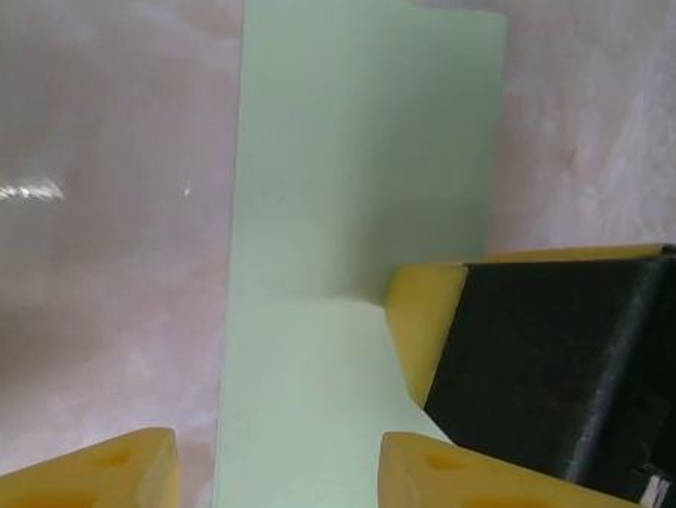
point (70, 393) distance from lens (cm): 10.6
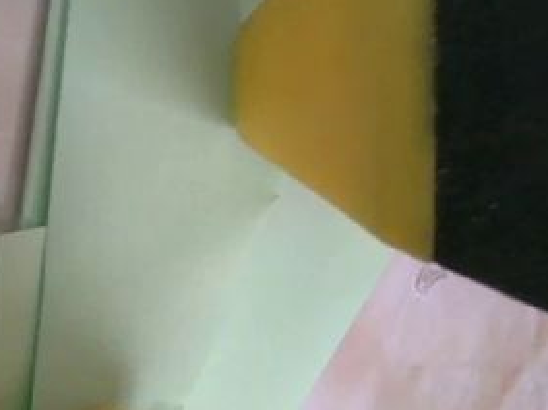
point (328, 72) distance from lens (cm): 7.5
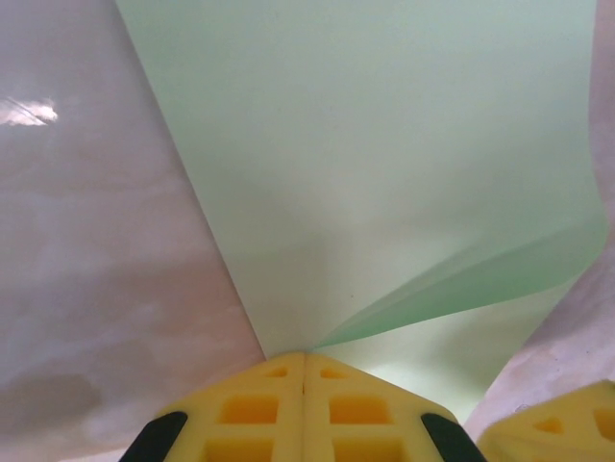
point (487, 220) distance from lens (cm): 9.5
